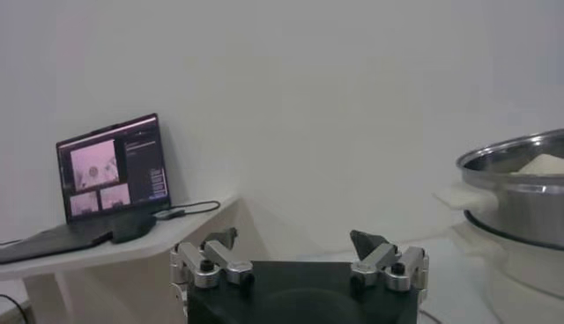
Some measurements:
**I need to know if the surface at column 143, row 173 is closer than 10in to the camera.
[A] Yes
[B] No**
[B] No

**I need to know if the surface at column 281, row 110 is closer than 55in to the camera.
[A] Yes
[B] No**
[A] Yes

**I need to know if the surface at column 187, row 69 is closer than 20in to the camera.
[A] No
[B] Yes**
[A] No

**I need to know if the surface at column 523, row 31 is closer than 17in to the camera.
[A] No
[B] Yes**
[A] No

